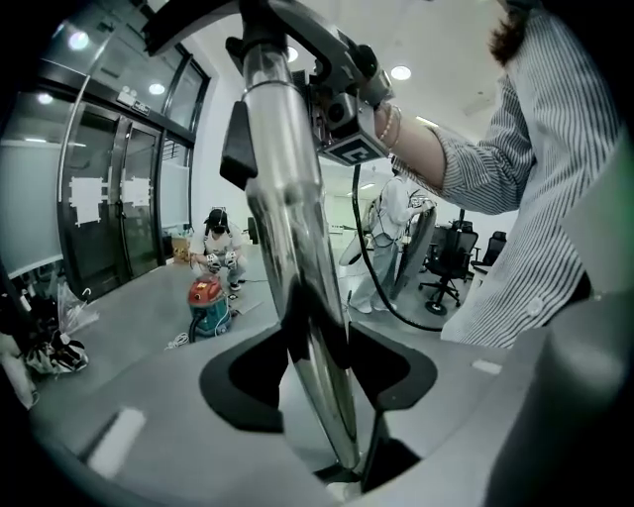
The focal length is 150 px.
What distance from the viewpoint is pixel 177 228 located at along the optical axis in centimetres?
249.5

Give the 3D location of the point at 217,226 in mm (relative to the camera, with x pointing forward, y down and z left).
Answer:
(1135, -214, 847)

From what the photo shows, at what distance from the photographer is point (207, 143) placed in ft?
8.170

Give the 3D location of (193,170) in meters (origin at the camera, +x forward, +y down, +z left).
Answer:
(2.518, -1.789, 2.722)

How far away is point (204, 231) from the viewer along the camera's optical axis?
1.343 metres

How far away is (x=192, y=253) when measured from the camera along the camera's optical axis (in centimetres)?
127.6

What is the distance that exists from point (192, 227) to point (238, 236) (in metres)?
2.375

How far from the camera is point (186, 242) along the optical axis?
2.259 metres

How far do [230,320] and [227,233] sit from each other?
87.9 cm

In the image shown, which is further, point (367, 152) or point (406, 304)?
point (406, 304)

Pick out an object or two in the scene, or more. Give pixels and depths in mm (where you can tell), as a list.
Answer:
- chrome wand [298, 258]
- red vacuum canister [209, 302]: 910 mm

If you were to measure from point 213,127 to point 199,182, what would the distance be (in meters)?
1.452

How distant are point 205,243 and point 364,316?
1.862m

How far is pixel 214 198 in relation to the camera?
3227mm

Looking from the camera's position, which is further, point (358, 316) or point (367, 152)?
point (358, 316)

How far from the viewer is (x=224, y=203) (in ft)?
12.287

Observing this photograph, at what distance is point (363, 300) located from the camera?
1.571m

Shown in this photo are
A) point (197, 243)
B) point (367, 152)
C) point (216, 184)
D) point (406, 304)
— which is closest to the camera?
point (367, 152)
